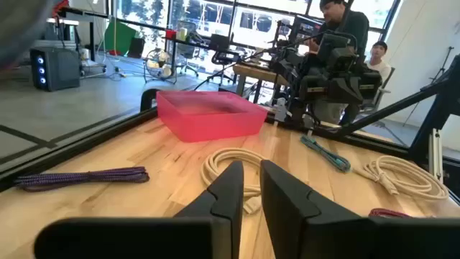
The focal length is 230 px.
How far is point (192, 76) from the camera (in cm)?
510.4
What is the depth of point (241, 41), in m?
4.50
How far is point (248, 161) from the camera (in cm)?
49.3
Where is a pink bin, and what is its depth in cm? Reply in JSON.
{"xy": [203, 115], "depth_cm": 49.2}
